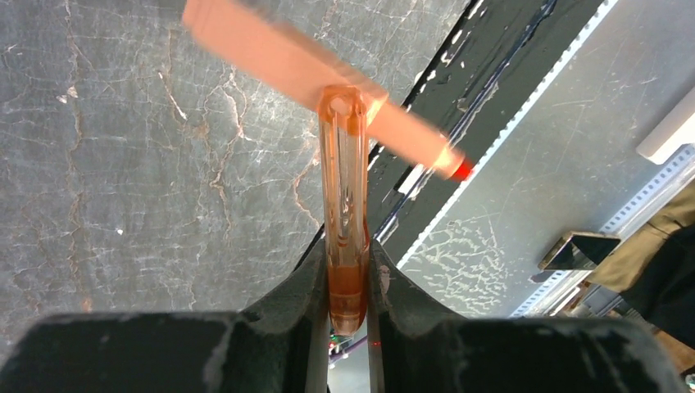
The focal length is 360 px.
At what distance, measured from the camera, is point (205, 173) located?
0.269 m

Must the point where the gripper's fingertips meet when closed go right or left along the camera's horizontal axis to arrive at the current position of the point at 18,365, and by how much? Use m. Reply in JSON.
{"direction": "left", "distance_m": 0.028}

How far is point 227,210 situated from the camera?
297mm

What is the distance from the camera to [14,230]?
0.799ft

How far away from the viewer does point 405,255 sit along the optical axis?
0.419m

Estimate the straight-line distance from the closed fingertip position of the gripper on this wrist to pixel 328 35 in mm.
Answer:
160

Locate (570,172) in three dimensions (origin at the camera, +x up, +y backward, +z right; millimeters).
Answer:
(32, -441, 272)

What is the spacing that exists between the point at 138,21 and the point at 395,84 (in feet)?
0.582

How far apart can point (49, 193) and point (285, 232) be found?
17.6cm

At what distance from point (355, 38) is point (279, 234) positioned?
183 millimetres

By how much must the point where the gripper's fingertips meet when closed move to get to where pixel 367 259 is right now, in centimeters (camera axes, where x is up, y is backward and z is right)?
(0.0, 4.4, 0.6)

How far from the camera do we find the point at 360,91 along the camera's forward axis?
0.079m

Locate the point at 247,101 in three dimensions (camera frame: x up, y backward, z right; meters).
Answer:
(0.068, -0.248, -0.074)

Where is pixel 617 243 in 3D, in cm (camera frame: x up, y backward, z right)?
(-7.8, -59.8, 45.0)

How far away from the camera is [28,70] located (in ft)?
0.640

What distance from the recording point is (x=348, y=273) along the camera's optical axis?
101 mm

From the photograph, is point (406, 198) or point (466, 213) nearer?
point (406, 198)

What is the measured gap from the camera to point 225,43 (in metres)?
0.077

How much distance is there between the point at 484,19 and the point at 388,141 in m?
0.248

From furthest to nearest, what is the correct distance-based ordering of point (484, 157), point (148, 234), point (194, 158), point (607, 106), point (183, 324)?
point (607, 106), point (484, 157), point (148, 234), point (194, 158), point (183, 324)

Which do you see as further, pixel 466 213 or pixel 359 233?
pixel 466 213

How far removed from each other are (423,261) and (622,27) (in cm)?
31.3

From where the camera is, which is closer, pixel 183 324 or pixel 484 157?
pixel 183 324

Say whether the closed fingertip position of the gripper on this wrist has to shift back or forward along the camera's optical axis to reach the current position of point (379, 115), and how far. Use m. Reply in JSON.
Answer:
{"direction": "back", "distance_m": 0.065}

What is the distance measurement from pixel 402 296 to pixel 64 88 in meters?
0.235

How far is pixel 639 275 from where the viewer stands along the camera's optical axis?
2.936 feet

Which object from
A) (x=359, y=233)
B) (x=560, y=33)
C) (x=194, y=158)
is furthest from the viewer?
(x=560, y=33)
